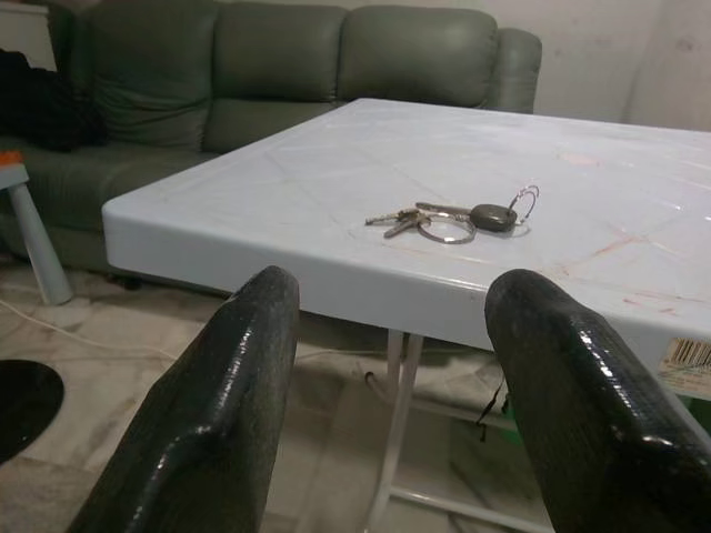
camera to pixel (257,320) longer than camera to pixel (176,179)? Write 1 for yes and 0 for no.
0
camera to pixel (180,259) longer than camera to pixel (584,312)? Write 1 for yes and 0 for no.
1
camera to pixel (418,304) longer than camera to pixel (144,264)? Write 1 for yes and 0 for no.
0
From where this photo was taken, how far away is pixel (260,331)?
7.1 cm.
